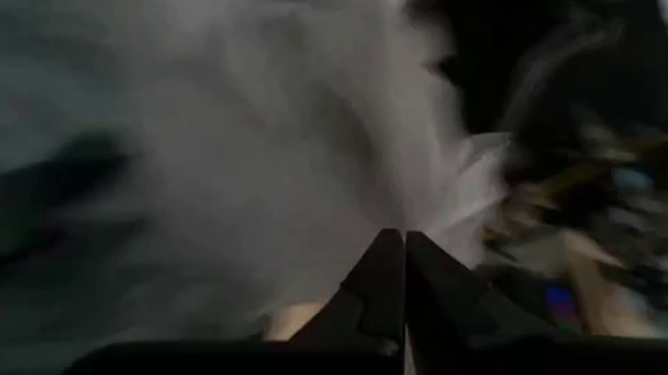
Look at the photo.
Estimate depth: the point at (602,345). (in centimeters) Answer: roughly 3 cm
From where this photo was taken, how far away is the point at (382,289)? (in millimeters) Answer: roughly 71 mm
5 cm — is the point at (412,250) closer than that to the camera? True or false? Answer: false
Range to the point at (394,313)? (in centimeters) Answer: roughly 6 cm
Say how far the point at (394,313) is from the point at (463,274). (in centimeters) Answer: roughly 2 cm
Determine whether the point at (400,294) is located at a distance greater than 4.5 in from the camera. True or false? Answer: false
